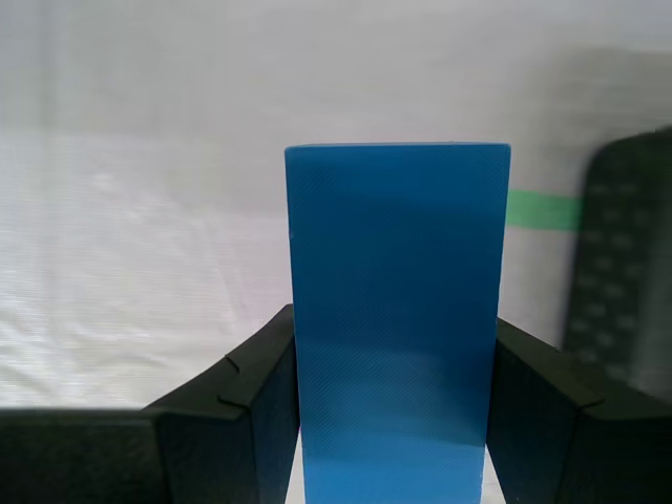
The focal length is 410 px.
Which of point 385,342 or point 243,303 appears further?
point 243,303

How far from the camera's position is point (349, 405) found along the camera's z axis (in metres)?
0.085

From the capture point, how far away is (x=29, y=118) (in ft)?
0.597

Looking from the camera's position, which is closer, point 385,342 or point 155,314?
point 385,342

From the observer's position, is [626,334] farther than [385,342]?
Yes

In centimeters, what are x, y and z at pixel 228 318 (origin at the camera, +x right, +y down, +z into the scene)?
(-5.7, 3.1, 20.3)

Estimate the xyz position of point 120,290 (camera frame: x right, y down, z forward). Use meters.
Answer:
(-0.107, 0.016, 0.196)

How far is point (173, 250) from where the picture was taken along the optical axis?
7.72 inches

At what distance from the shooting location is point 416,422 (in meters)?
0.086

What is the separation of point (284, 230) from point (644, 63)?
0.199 meters

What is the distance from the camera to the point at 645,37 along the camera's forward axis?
0.670 feet

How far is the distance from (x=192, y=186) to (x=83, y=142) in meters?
0.052

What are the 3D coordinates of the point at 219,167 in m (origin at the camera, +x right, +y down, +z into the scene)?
(-0.058, -0.042, 0.193)

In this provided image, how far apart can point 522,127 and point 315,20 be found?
0.112 meters

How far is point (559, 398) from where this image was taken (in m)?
0.062

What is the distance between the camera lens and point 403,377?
0.272ft

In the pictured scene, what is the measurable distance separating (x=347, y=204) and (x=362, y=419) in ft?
0.148

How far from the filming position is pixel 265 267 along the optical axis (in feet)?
0.662

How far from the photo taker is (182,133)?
190mm

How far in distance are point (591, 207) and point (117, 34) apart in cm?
24.0

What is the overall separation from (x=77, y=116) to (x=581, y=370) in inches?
8.42
